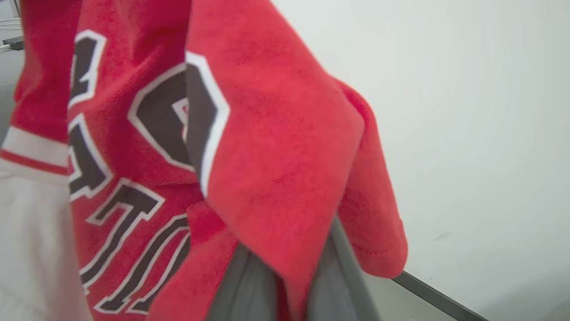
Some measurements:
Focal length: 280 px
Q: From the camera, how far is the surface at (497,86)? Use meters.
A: approx. 0.415 m
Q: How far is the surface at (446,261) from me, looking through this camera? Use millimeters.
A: approx. 564 mm
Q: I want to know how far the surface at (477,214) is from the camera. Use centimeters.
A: approx. 49.4 cm
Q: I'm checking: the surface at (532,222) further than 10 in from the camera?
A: yep
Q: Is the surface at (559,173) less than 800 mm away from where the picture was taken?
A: yep
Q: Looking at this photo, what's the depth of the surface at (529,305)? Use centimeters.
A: approx. 48.7 cm
